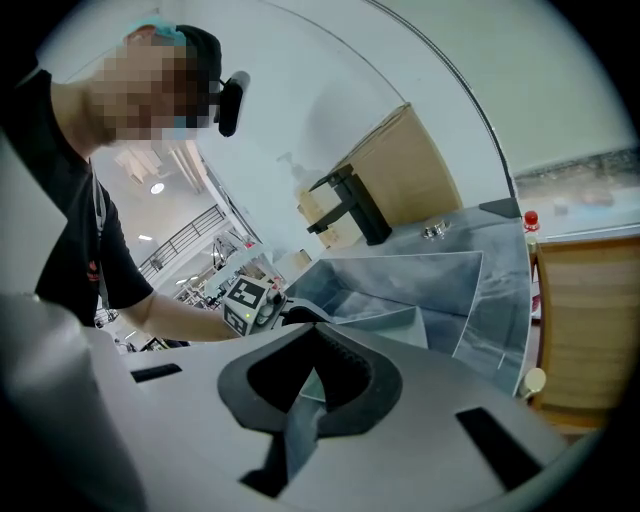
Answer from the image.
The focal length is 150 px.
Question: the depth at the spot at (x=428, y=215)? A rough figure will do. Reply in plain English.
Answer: It's 10 inches away.

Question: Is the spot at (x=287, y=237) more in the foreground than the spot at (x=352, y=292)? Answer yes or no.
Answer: No

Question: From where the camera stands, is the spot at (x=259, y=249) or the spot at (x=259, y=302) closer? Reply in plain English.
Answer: Going with the spot at (x=259, y=302).

